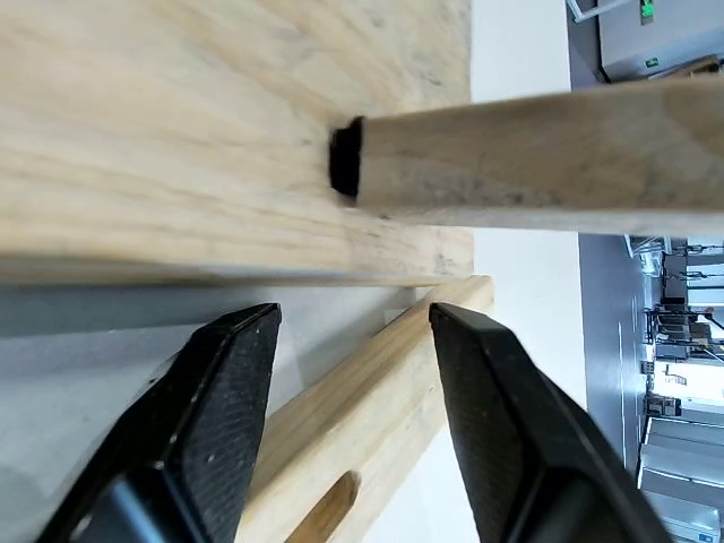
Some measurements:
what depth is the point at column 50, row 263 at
Approx. 5.4 centimetres
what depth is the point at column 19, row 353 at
Approx. 6.1 centimetres
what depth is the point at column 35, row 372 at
Approx. 6.2 centimetres
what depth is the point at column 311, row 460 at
Approx. 9.0 centimetres
